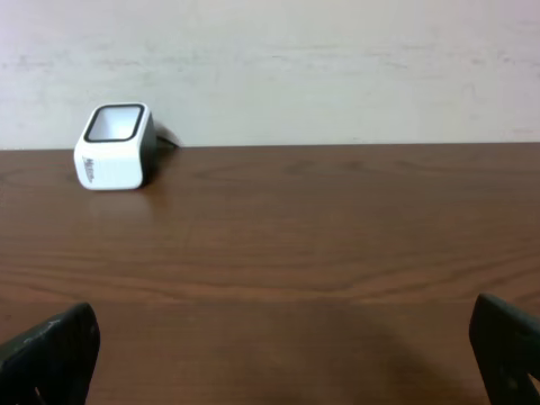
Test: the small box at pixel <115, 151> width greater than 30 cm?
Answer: No
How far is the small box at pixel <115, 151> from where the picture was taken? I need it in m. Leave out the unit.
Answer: 0.456
